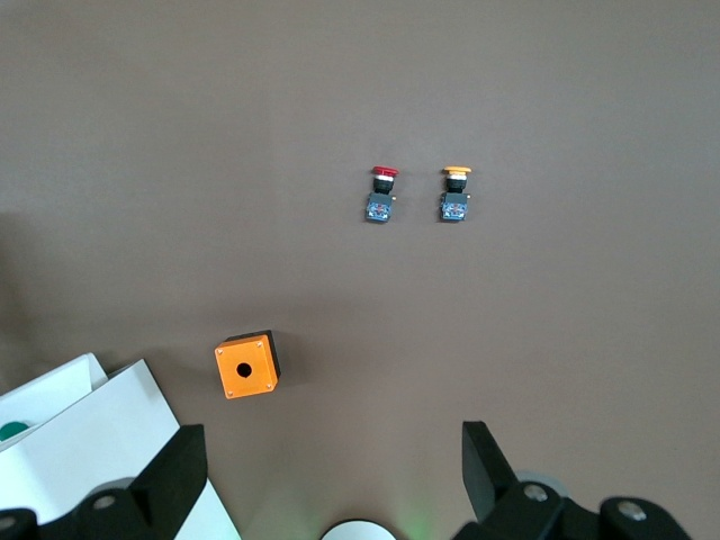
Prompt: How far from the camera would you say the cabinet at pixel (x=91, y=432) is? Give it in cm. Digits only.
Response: 51.2

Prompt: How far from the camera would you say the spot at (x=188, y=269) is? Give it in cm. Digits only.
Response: 67.3

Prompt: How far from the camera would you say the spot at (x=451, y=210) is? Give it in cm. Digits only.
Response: 63.5

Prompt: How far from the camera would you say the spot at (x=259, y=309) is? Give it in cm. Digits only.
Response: 68.1

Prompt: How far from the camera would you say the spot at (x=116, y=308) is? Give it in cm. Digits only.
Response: 68.1

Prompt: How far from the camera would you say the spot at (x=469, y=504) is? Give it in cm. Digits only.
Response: 72.2

